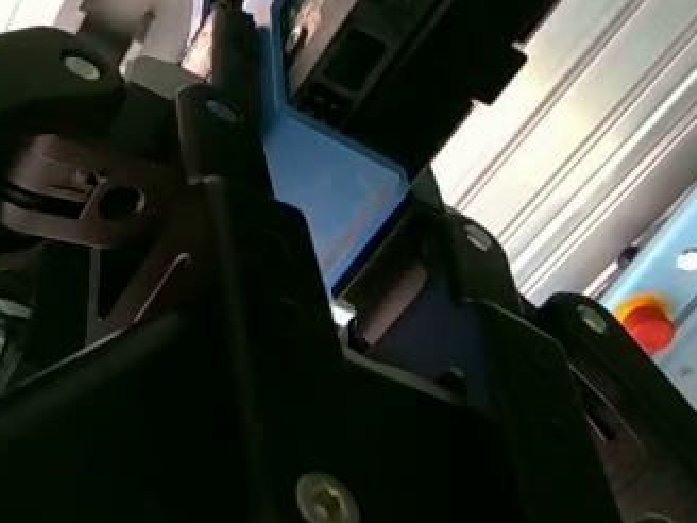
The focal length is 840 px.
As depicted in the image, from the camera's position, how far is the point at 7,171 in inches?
3.91

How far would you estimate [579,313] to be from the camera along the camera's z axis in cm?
12.7

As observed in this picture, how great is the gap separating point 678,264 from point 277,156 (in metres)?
0.463

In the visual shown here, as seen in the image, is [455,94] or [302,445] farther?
[455,94]

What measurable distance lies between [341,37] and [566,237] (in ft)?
1.545

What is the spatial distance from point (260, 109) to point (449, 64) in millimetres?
29

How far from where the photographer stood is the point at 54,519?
0.062 metres

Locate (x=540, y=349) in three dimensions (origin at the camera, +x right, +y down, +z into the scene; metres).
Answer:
(0.022, 0.010, 0.105)

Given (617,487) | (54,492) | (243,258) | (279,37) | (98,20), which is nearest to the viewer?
(54,492)

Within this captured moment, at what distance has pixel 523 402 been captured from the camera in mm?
95

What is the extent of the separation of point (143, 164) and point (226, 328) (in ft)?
0.118

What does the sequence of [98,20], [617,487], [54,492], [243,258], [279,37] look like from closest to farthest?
[54,492] → [243,258] → [617,487] → [279,37] → [98,20]

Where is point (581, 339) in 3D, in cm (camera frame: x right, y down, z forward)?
(3.2, 1.0, 12.3)

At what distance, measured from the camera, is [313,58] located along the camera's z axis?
129mm

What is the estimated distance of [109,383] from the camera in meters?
0.074

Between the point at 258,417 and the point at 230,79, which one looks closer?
the point at 258,417

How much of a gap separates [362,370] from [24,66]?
54mm

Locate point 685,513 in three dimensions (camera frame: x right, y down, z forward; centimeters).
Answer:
(3.9, 2.9, 10.9)

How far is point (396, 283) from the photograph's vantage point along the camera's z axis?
132 mm

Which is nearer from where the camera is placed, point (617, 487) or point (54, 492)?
point (54, 492)

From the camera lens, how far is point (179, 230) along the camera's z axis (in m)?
0.097

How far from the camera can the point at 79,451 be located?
0.067m
